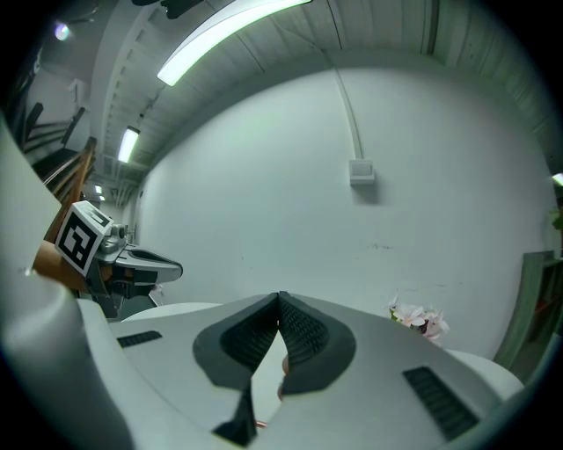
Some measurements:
- Let me know the depth of point (223, 155). [metres]
- 0.782 meters
- Which is the closer of the two, point (328, 272) or point (158, 206)?
- Point (328, 272)
- I'd like to know which is nearer the camera: point (274, 123) or point (201, 141).
- Point (274, 123)
